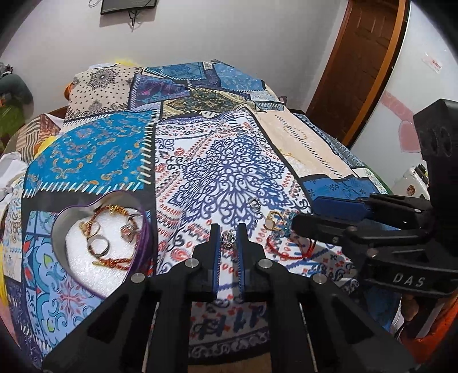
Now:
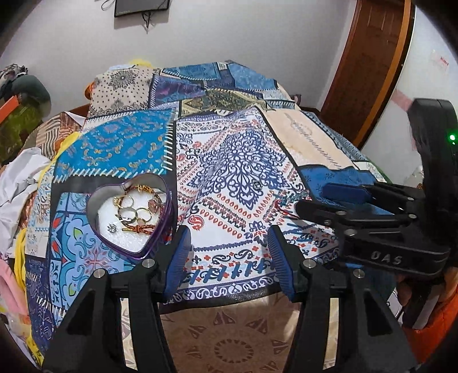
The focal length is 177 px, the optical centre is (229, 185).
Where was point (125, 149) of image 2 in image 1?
[98, 158]
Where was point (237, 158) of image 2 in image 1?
[228, 171]
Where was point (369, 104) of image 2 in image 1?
[356, 106]
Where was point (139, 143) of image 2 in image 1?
[113, 151]
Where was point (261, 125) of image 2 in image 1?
[254, 129]
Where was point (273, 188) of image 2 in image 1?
[274, 208]
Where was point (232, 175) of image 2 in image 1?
[224, 194]
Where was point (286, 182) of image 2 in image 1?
[288, 199]
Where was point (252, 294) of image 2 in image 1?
[261, 348]
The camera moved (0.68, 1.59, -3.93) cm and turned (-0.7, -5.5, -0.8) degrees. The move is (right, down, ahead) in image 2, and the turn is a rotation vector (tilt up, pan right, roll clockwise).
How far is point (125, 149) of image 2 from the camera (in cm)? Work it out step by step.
Same point in image 1: (98, 158)
Lens distortion: too large to triangulate
Estimated depth ≈ 25.1 cm
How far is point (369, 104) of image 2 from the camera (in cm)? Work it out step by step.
Same point in image 1: (356, 106)
Lens distortion: too large to triangulate
Estimated depth ≈ 117.2 cm
